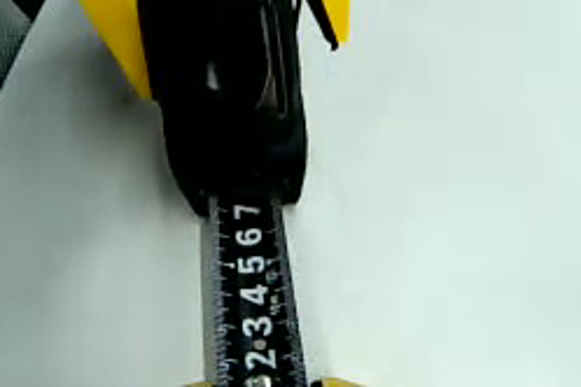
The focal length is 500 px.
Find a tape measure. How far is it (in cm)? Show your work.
Position in the image: (253, 311)
Opposite edges: (214, 325), (295, 317)
Span in pixels = sqrt((295 - 214)^2 + (325 - 317)^2) = 81 px
Actual span ≈ 2.2 cm
Depth = focal length * actual span / span in pixels = 500 * 2.2 / 81 = 13.6 cm
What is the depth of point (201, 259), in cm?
15.8
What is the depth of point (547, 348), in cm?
12.4
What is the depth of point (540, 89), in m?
0.203
